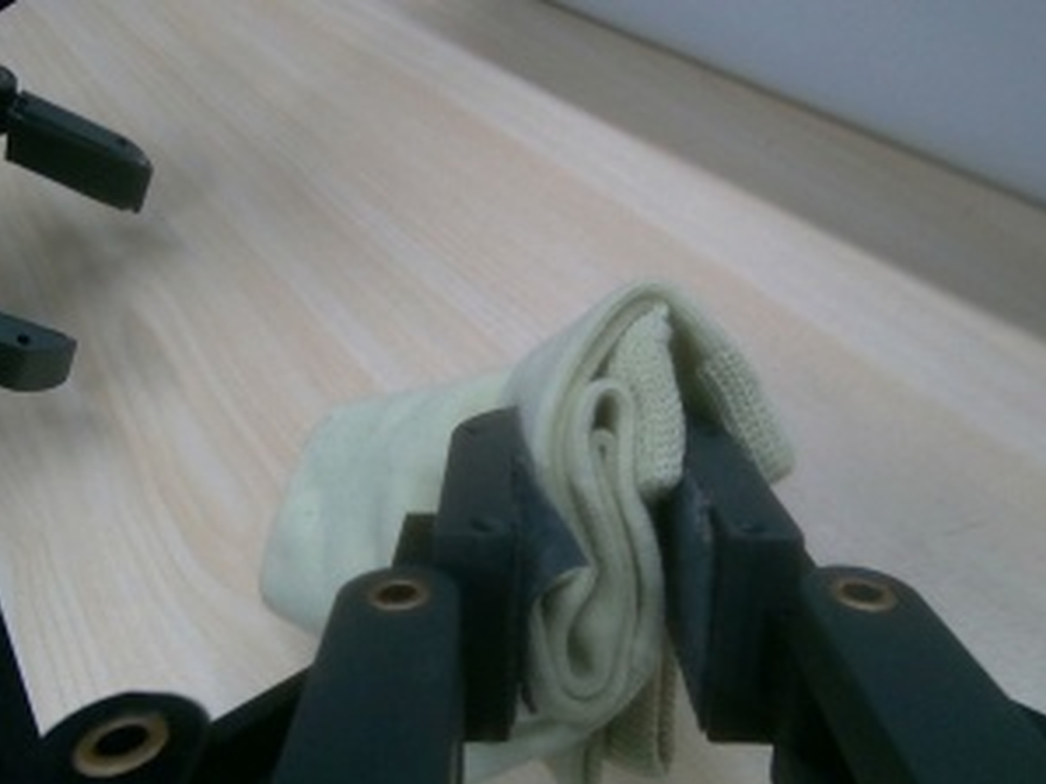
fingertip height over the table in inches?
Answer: The tool tip's height over the table is 2.0in.
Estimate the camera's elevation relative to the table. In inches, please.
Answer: The camera is 5.8in above the table.
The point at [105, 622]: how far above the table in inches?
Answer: Relative to the table, the height of the point at [105, 622] is 0.0in.
